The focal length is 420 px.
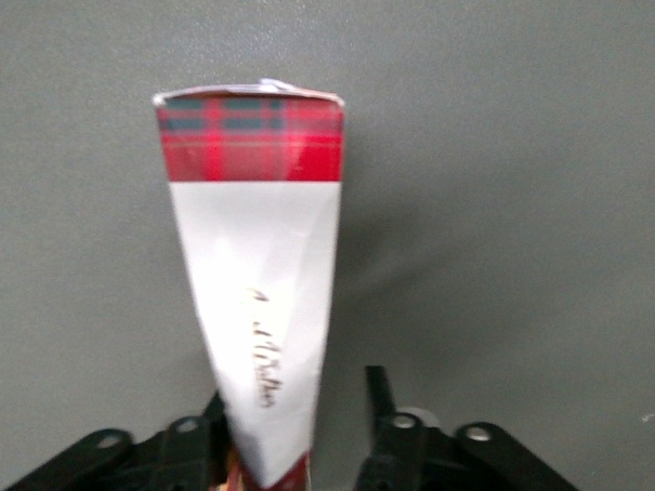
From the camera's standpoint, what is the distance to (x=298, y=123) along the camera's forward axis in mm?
97

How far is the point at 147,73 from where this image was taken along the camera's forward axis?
18.4 cm

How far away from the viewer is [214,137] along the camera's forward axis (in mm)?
98

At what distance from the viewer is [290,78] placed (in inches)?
7.35

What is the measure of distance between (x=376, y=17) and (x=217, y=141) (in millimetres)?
121

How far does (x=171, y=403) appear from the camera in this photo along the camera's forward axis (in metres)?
0.23

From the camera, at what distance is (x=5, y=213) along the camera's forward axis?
198 millimetres

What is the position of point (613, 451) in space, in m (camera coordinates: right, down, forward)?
(0.170, 0.123, 0.244)

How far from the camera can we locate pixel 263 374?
10.7 cm

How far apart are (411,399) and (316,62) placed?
180mm

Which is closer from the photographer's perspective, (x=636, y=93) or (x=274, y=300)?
(x=274, y=300)

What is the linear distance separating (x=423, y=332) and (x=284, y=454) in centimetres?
12.4

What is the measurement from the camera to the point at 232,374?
110mm

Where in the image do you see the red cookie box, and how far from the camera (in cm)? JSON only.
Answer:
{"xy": [256, 277], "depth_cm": 10.3}

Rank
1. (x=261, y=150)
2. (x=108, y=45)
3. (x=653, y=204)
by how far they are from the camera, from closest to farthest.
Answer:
(x=261, y=150) → (x=108, y=45) → (x=653, y=204)

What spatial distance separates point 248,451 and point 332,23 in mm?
169

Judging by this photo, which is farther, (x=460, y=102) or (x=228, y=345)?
(x=460, y=102)

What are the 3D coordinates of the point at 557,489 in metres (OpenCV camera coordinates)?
(0.048, 0.051, 0.085)
